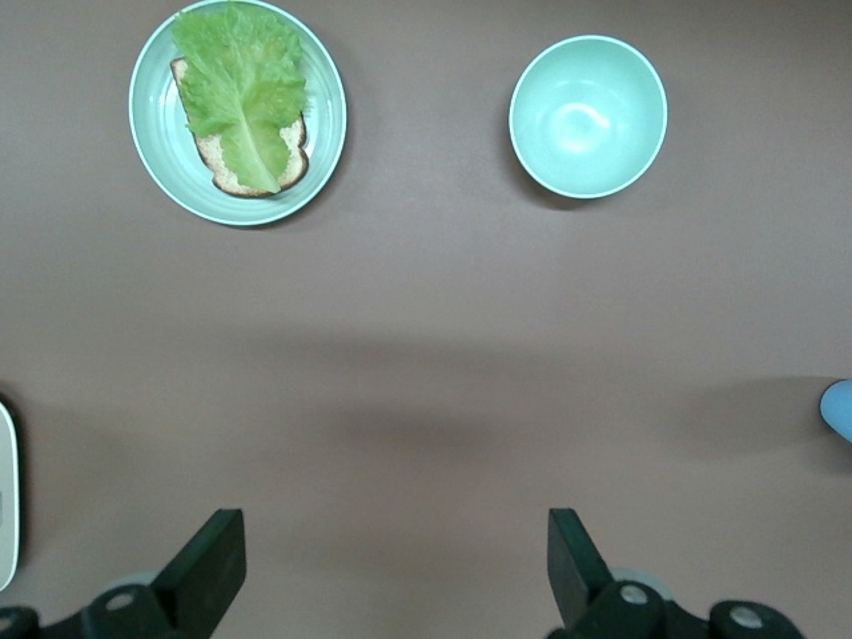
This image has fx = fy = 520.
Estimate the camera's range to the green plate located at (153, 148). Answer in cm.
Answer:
48.0 cm
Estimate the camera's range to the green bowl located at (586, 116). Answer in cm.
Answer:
47.9 cm
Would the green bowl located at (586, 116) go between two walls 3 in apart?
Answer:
No
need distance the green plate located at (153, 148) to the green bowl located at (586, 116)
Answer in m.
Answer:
0.406 m
